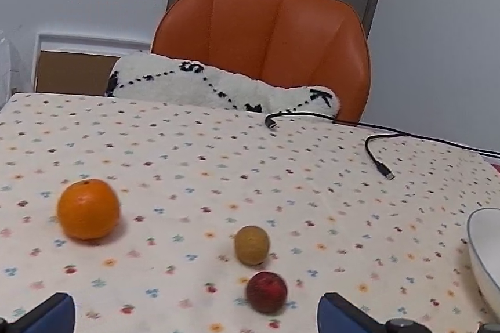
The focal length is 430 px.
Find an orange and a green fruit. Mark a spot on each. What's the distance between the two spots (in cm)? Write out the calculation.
Orange: at (88, 210), depth ≈ 27.0 cm
Green fruit: at (252, 245), depth ≈ 28.7 cm
Gap across the image ≈ 10.9 cm
Depth gap = 28.7 - 27.0 = 1.7 cm
Straight-line distance = √(gap across the image² + depth gap²) = √(10.9² + 1.7²) = 11.0 cm
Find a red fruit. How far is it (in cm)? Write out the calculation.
Pixel: (267, 291)
Opposite edges: (245, 287), (286, 298)
Apparent size = √((286 - 245)² + (298 - 287)²) = 42 px
True size ≈ 2.6 cm
Depth = focal length × true size / apparent size = 430 × 2.6 / 42 = 26.6 cm
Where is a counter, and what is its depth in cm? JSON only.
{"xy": [180, 169], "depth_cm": 39.0}
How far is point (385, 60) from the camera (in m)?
1.593
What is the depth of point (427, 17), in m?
1.333
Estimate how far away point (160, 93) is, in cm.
82.1
